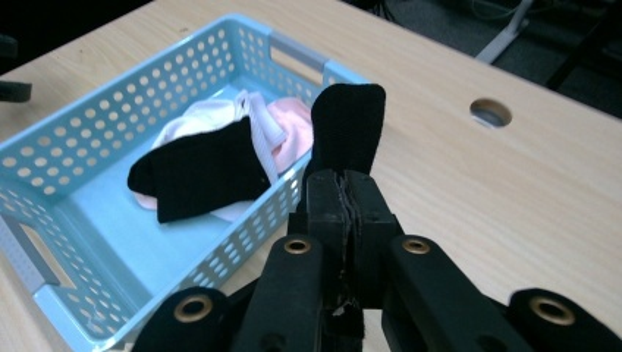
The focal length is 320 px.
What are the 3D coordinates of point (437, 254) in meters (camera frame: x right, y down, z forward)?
(0.027, 0.017, 0.068)

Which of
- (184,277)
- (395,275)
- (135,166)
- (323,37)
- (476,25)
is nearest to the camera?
(395,275)

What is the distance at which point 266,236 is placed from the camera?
0.297 meters

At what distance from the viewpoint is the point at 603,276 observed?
0.932 ft

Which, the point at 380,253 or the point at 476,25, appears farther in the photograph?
the point at 476,25

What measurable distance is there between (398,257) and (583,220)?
1.153 ft

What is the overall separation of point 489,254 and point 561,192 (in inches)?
4.50

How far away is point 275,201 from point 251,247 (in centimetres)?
5.2

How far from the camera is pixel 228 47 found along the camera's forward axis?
1.275 feet

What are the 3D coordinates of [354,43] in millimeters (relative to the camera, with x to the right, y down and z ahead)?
(65, -195, 469)

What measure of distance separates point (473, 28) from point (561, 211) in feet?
4.997

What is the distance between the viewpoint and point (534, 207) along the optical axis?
1.053 ft

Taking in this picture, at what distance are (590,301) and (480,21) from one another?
1.669 meters

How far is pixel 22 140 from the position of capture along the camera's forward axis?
27.4cm

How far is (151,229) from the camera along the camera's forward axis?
31.2cm

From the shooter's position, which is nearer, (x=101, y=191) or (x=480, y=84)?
(x=101, y=191)

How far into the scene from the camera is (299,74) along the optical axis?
433 mm

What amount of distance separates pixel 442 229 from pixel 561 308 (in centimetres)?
27.0

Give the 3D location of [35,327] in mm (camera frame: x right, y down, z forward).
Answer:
(-233, 129, 269)

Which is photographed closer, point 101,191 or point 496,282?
point 496,282

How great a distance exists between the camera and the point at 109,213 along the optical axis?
0.322 m

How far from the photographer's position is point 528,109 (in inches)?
15.41

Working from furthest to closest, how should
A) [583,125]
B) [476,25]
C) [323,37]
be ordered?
1. [476,25]
2. [323,37]
3. [583,125]
